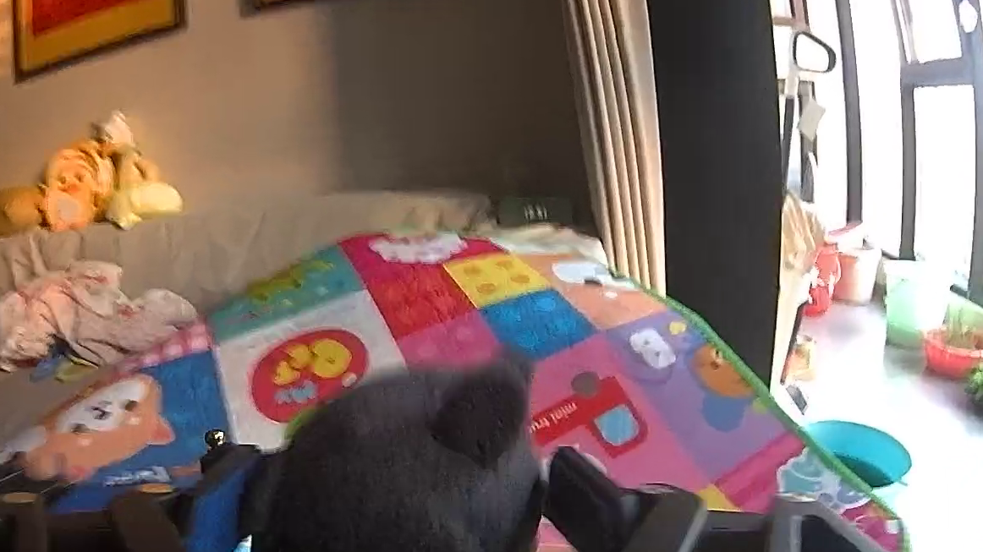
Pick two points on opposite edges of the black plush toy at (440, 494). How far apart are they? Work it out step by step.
Real span ≈ 5.5 cm
Opposite edges: (254, 508), (542, 487)
Span in the image = √((542 − 254)² + (508 − 487)²) = 289 px
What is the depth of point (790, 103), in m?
1.32
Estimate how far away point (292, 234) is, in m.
1.40
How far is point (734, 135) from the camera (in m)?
1.06
